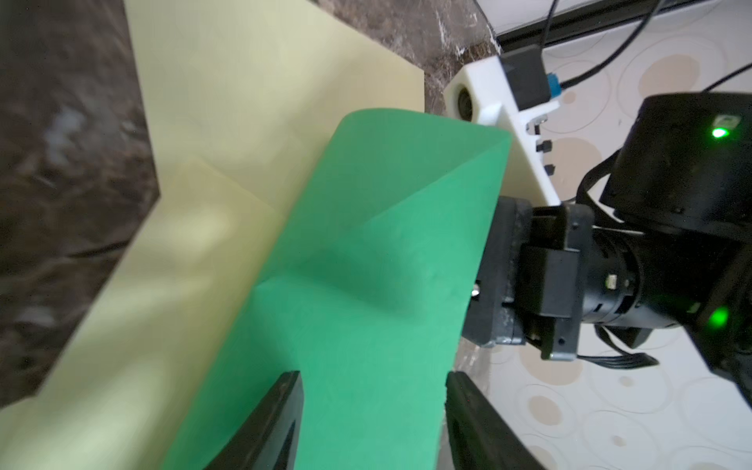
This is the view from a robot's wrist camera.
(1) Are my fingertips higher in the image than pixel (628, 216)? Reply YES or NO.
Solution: NO.
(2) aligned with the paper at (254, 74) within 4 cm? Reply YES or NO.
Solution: NO
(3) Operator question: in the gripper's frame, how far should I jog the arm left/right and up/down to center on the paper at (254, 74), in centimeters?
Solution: It's 5.1 cm to the left and 9.5 cm up in the gripper's frame.
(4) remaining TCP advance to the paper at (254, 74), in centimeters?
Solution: The paper at (254, 74): 6.7 cm.
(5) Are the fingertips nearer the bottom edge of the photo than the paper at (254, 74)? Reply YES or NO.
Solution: YES.
